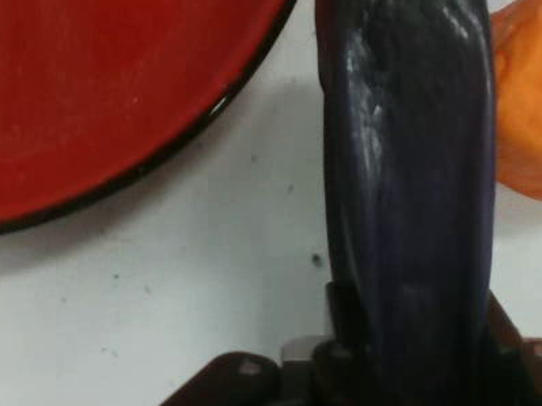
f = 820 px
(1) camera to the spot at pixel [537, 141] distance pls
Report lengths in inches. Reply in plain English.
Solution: The spot at pixel [537, 141] lies at roughly 8.2 inches from the camera.
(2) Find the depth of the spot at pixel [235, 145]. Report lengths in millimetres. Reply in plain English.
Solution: The range from the camera to the spot at pixel [235, 145] is 265 millimetres.
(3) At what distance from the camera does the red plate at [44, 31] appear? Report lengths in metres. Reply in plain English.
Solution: The red plate at [44, 31] sits 0.264 metres from the camera.
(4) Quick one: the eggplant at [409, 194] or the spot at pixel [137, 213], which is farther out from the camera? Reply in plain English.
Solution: Given the spot at pixel [137, 213] and the eggplant at [409, 194], the farther one from the lens is the spot at pixel [137, 213].
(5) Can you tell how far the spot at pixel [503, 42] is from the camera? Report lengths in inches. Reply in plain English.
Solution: The z-distance from the camera to the spot at pixel [503, 42] is 8.3 inches.
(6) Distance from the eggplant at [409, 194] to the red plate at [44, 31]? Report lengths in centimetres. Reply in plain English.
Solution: Taking depth into account, the red plate at [44, 31] and the eggplant at [409, 194] are 15.9 centimetres apart.
